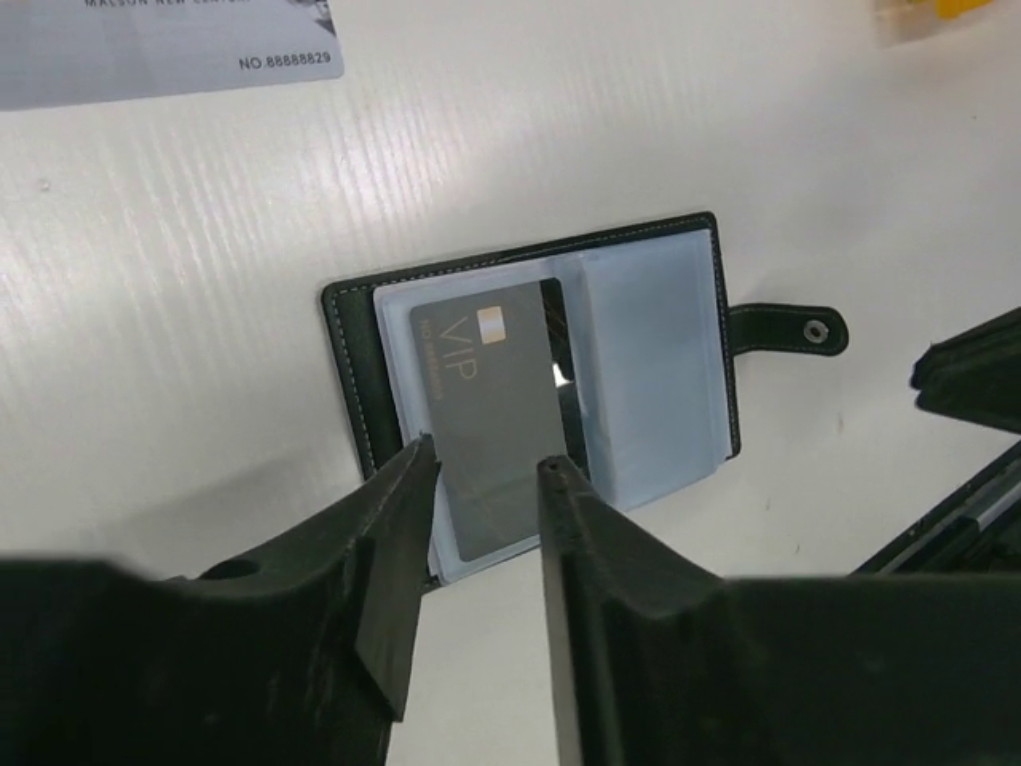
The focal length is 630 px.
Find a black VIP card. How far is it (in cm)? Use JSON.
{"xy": [495, 350], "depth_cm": 20.2}
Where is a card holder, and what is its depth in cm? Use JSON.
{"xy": [632, 310], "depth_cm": 22.6}
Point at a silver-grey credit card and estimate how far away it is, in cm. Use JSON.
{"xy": [69, 51], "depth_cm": 14.8}
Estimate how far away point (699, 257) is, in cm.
24.2
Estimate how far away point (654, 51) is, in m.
0.23
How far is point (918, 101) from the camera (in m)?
0.32
